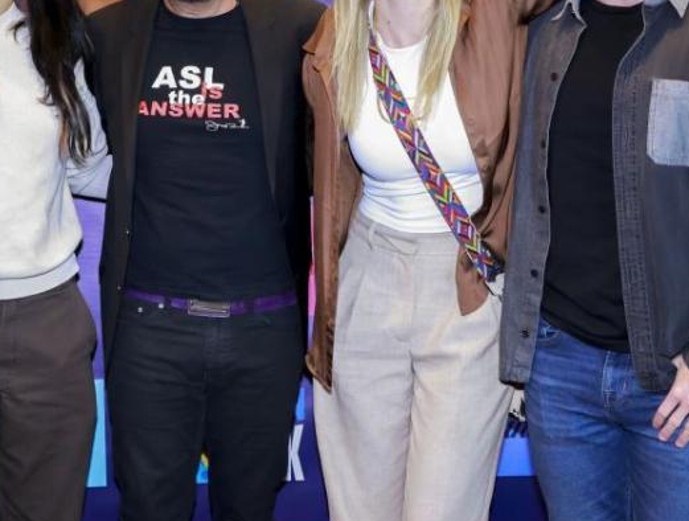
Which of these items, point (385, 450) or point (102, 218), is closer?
point (385, 450)

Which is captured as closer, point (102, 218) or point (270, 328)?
point (270, 328)

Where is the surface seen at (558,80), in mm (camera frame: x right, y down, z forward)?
(401, -340, 2558)

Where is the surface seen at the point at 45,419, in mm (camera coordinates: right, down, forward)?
(-615, 329, 2675)

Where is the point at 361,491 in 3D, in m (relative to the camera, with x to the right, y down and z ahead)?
(0.03, 0.48, 2.78)

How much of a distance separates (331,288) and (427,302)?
0.23 metres

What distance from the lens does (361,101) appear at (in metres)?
2.65

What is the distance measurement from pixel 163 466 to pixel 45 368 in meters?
0.35

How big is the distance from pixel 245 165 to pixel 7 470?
81cm

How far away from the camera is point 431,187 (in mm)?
2618

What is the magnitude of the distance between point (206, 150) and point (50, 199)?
335 mm

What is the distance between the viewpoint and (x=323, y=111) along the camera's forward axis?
8.85 ft

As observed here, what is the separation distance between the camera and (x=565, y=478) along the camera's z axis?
2.66 metres

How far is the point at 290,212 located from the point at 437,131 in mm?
388

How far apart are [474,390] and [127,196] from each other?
81 centimetres

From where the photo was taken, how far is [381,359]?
8.85 feet

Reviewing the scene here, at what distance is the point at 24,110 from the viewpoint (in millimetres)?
2584

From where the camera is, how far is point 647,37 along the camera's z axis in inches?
97.6

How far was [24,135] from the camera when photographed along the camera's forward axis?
257cm

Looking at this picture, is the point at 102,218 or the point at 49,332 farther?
the point at 102,218

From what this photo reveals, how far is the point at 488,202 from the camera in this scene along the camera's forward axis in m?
2.68
